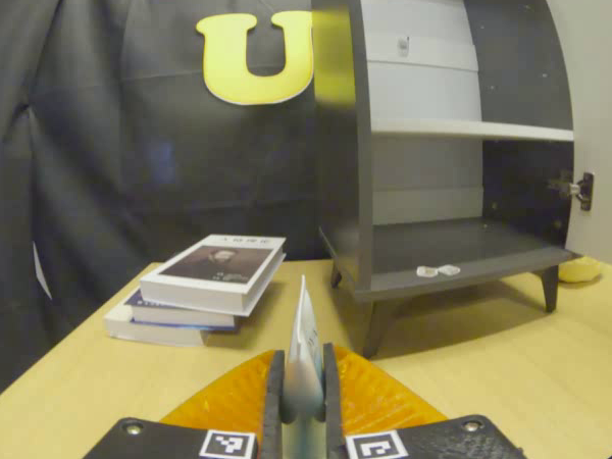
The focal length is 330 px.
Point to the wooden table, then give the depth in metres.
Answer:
(519, 375), 0.336 metres

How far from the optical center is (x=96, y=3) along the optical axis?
613mm

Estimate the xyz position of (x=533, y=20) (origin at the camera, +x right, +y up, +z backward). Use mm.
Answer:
(435, 426, -371)

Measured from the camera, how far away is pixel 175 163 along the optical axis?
2.534 ft

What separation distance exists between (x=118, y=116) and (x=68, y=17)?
0.480 metres

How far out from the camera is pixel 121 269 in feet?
2.660

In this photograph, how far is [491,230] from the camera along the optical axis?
0.563 meters

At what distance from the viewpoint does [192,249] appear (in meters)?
0.591

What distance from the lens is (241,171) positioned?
801 mm

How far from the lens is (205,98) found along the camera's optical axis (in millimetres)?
746

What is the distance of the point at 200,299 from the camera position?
1.440ft

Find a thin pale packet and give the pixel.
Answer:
[300,330]

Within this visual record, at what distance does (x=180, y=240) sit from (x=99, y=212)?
0.250 meters

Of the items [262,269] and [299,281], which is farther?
[299,281]

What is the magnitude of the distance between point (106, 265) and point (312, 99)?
76.4cm

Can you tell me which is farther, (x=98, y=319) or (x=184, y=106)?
(x=184, y=106)

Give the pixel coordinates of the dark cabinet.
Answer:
(358, 130)

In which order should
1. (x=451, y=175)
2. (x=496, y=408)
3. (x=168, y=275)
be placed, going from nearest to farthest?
(x=496, y=408) → (x=168, y=275) → (x=451, y=175)

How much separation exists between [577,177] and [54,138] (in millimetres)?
1197

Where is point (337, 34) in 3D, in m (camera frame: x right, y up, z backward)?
(0.043, 0.296, -0.364)
